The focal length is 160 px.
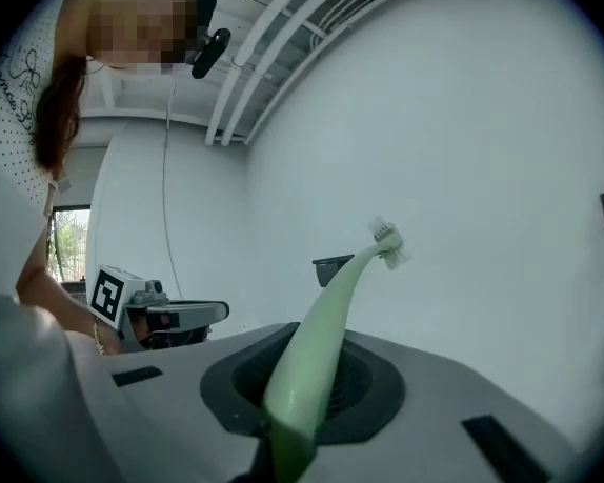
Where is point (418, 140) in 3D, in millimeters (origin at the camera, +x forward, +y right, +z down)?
(448, 422, -375)

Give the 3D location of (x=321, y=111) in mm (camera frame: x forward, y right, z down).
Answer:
(827, 115, -811)

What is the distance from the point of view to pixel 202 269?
125.4cm

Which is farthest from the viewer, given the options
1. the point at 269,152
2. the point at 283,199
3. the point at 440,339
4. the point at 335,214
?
the point at 269,152

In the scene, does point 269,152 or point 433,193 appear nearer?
point 433,193

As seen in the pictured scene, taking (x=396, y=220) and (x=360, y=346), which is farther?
(x=396, y=220)

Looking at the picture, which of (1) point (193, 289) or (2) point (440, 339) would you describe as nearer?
(2) point (440, 339)

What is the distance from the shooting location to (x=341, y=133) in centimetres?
72.3

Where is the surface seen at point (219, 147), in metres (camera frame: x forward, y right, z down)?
(1.571, -0.948, -1.078)

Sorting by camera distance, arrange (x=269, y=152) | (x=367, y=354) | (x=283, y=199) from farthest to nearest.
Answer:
1. (x=269, y=152)
2. (x=283, y=199)
3. (x=367, y=354)

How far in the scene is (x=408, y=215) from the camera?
0.50m

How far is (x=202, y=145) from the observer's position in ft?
4.78

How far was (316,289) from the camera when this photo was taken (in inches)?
33.83

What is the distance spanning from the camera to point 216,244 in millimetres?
1375

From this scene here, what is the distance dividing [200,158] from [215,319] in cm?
185.0

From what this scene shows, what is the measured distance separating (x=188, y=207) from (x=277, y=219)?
877mm

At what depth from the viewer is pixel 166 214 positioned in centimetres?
116.1

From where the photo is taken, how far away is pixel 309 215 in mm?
906

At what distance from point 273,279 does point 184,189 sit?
1.19m

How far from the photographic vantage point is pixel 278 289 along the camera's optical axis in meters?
1.17

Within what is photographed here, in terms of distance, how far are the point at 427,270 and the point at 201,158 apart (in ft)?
6.68

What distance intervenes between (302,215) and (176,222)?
1.14 metres

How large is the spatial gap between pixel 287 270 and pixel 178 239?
100.9cm
